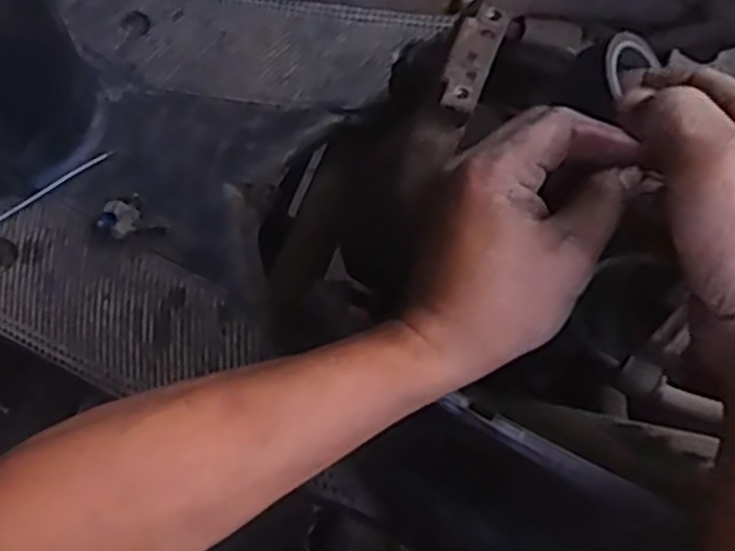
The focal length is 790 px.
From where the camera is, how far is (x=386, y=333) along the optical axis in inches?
14.29

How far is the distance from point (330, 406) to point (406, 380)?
1.38 inches

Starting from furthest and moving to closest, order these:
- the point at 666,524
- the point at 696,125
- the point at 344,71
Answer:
the point at 344,71, the point at 666,524, the point at 696,125

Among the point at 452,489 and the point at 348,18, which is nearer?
the point at 452,489

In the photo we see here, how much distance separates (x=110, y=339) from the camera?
1.917ft

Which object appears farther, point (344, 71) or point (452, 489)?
point (344, 71)

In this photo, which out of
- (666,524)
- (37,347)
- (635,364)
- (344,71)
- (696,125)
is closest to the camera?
(696,125)

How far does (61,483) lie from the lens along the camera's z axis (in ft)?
1.035

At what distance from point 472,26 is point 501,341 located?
0.555ft

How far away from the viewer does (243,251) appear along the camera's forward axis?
62.0 cm

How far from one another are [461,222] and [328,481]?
238 mm

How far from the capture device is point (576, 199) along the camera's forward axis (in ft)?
1.212

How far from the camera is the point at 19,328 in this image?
589mm

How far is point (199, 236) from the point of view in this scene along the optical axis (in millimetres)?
616

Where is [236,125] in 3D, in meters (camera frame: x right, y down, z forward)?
(-0.113, -0.128, 0.663)

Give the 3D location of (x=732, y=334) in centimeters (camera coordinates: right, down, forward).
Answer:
(12.5, 2.0, 30.9)

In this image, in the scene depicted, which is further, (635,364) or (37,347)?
(37,347)

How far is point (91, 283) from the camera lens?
0.604m

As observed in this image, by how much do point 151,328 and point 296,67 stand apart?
265 mm

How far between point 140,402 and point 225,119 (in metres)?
0.369

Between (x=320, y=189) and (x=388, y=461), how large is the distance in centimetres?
25.3

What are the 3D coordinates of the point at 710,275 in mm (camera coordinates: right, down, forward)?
(115, 0, 302)

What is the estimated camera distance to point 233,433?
0.339m
